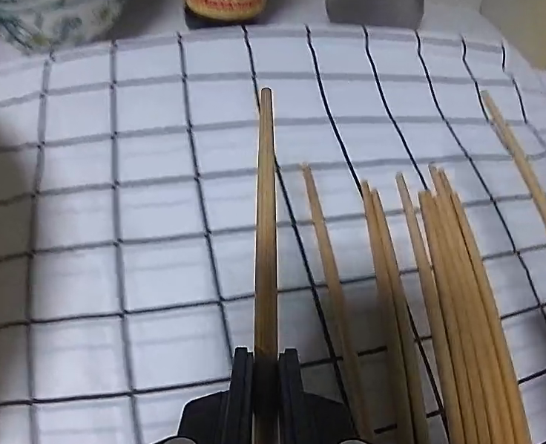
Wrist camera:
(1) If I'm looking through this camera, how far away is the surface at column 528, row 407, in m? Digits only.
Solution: 0.206
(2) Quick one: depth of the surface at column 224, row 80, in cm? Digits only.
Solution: 29.7
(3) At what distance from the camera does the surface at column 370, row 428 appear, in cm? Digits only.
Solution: 19.0
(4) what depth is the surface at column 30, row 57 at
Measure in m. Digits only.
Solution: 0.287
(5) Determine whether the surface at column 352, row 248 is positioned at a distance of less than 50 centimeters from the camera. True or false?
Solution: true
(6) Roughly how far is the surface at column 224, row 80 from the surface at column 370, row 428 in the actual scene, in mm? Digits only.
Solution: 231
